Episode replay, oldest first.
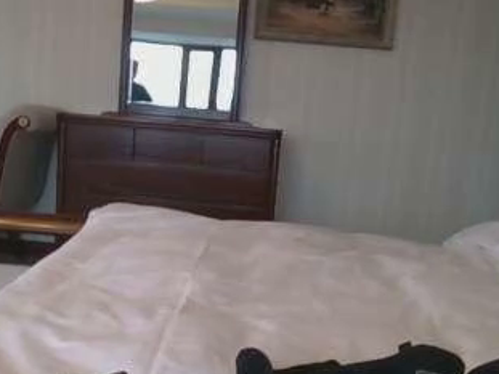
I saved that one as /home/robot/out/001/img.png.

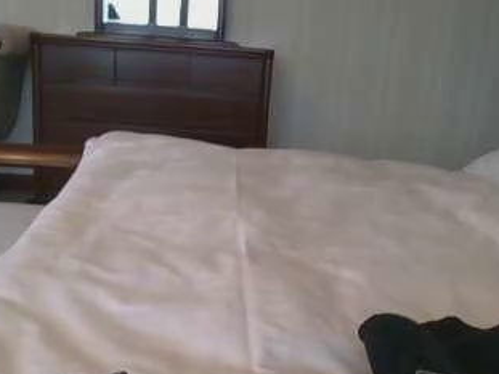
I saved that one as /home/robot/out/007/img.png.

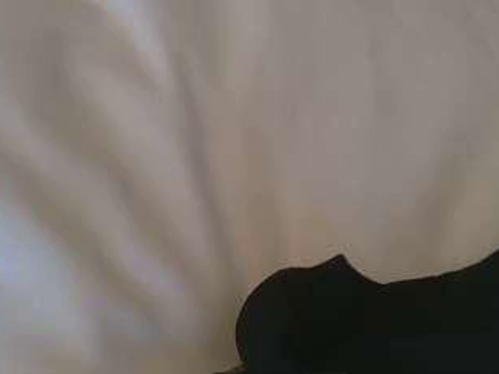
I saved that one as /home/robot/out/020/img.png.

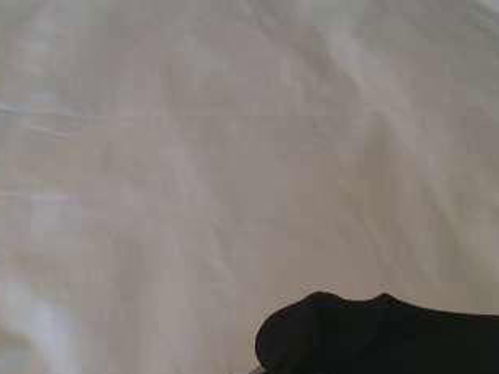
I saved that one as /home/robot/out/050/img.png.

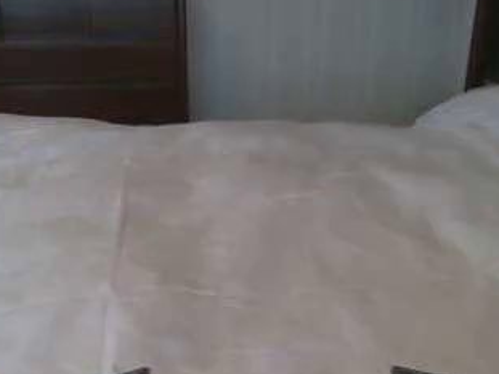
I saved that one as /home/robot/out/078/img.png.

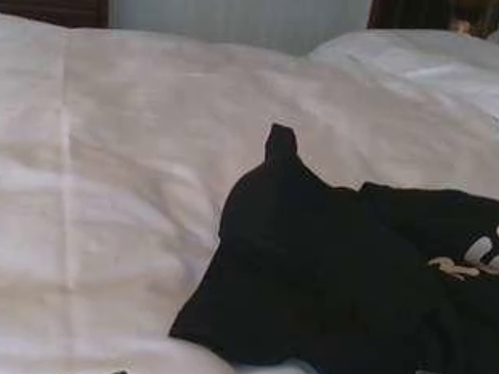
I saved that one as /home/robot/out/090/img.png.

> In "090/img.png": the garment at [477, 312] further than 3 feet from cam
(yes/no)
no
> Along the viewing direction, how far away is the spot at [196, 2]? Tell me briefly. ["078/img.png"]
10.5 feet.
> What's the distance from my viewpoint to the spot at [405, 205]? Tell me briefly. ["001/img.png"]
Roughly 12.6 feet.
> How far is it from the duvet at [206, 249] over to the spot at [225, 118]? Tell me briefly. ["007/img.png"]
8.0 feet
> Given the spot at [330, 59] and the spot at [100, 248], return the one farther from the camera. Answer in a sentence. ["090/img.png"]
The spot at [330, 59] lies farther out.
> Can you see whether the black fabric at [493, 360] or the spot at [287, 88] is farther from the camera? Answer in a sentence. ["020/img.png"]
The farther one is the spot at [287, 88].
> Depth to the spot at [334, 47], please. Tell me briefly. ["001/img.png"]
12.3 feet.
